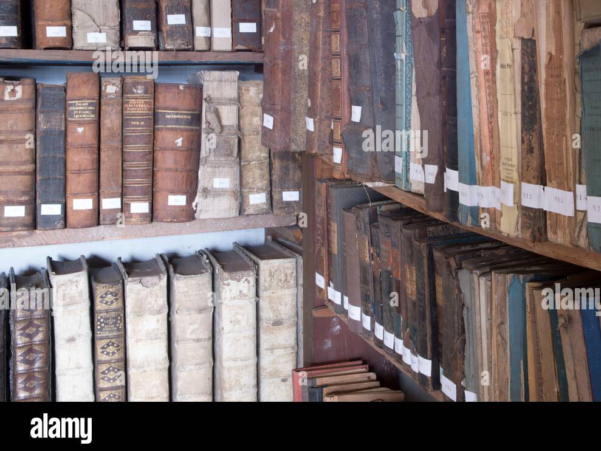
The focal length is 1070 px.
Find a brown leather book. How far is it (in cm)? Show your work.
Pixel: (81, 148)
Edge pixels: (81, 73), (81, 226)
Size in the image = 226 - 73 = 153 px
Real size ~ 25.3 cm
Depth = focal length * real size / size in the image = 1070 * 25.3 / 153 = 176.9 cm
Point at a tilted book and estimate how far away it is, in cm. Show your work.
Pixel: (72, 330)
Edge pixels: (67, 262), (75, 401)
Size in the image = sqrt((75 - 67)**2 + (401 - 262)**2) = 139 px
Real size ~ 23.2 cm
Depth = focal length * real size / size in the image = 1070 * 23.2 / 139 = 178.6 cm
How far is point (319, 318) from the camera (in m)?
1.82
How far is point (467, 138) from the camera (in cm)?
123.7
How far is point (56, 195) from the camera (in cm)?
177.1
